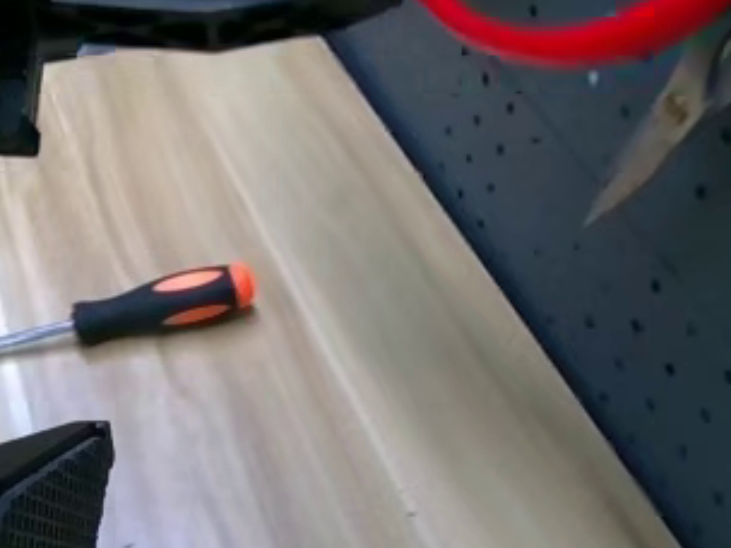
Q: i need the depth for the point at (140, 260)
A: 48.3 cm.
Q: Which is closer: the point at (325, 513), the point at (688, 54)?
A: The point at (688, 54).
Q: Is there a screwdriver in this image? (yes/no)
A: Yes.
